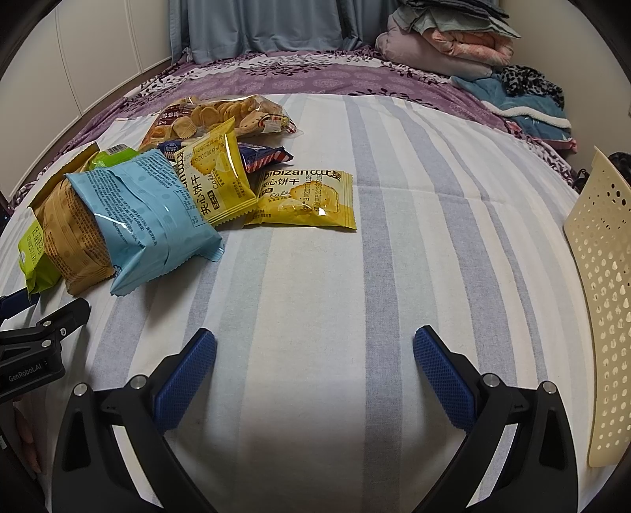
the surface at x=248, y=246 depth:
141 mm
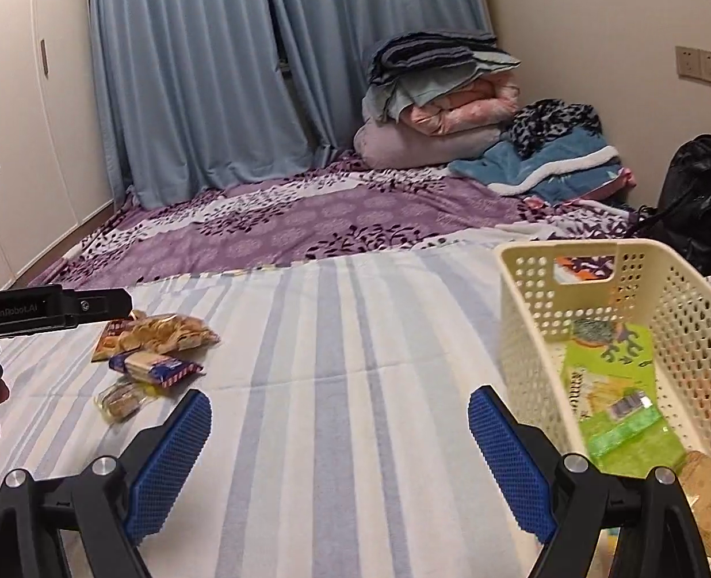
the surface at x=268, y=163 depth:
1430 mm
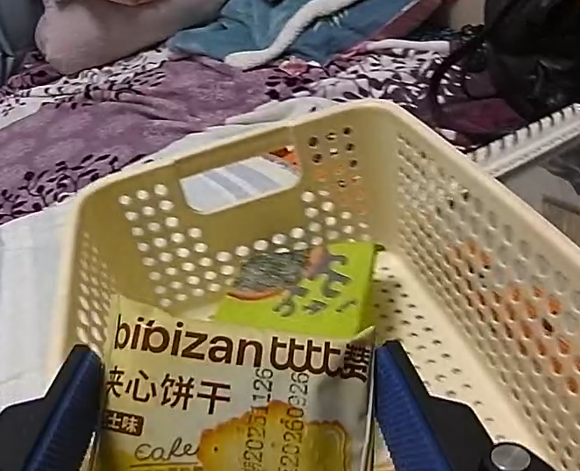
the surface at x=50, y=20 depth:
1208 mm
